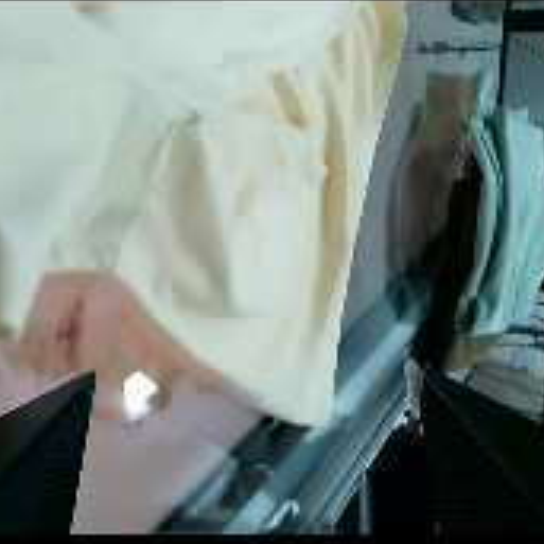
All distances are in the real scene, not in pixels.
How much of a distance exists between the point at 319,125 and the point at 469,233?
0.468 m

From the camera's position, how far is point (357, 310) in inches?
30.89

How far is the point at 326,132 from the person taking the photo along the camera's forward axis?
57.6 centimetres

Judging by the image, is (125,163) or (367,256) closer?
(125,163)

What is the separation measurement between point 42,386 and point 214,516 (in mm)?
223

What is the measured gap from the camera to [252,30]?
441mm

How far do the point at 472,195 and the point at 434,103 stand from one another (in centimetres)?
13.3

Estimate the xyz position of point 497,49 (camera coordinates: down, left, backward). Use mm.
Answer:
(-314, -317, -1086)

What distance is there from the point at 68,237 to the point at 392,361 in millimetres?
601

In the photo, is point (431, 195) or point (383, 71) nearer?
point (383, 71)

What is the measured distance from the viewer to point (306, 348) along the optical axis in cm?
61.0

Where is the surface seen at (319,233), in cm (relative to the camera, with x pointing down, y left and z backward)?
(-3.0, -3.7, -59.5)

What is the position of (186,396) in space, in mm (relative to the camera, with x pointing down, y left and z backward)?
(83, 57, -509)

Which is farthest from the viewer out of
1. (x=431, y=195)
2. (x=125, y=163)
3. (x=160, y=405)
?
(x=431, y=195)

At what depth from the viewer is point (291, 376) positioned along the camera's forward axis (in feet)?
1.918

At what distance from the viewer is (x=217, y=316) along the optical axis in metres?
0.472

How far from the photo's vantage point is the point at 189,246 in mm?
422

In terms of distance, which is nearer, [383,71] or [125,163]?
[125,163]

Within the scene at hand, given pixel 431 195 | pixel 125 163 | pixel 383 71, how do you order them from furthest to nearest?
pixel 431 195 → pixel 383 71 → pixel 125 163

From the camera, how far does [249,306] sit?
1.618ft

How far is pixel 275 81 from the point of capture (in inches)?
19.73

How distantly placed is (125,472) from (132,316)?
0.346ft

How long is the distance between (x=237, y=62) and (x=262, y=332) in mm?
193
